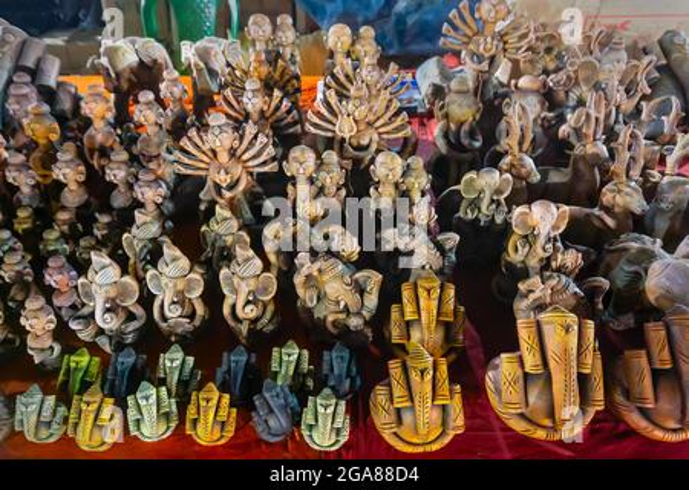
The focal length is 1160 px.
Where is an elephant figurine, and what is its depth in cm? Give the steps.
Position in the image: (548, 377)
Opposite edges: (530, 437), (570, 313)
Size in pixels = sqrt((570 - 530)^2 + (437 - 313)^2) = 130 px
Actual size ≈ 12.0 cm
Distance = focal length * actual size / size in pixels = 1160 * 12.0 / 130 = 107.1 cm
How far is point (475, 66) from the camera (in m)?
1.323
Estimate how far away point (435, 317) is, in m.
1.119
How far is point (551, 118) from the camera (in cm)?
138.7
